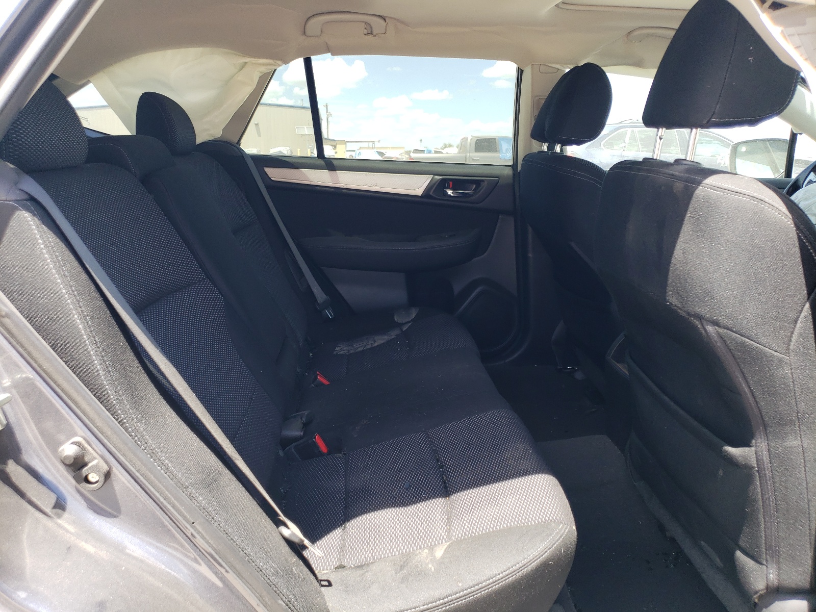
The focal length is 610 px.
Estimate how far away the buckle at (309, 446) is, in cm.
129.0
